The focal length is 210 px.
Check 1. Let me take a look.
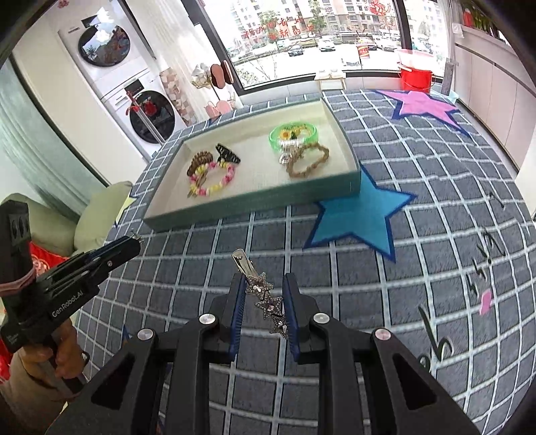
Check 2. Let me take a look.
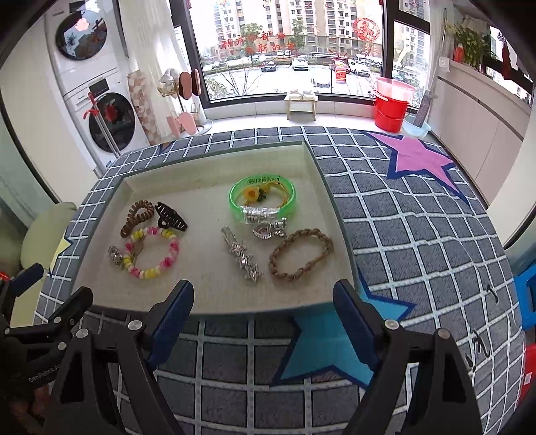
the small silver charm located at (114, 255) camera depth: 20.4 cm
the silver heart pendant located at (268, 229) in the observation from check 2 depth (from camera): 20.2 cm
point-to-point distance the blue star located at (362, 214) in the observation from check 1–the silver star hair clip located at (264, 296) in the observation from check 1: 13.2 cm
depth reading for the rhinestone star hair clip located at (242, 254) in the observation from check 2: 18.7 cm
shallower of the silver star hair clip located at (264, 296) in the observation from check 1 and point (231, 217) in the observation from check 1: the silver star hair clip located at (264, 296) in the observation from check 1
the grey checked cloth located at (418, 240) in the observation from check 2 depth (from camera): 17.8 cm
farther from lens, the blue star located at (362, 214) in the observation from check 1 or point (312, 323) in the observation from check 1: the blue star located at (362, 214) in the observation from check 1
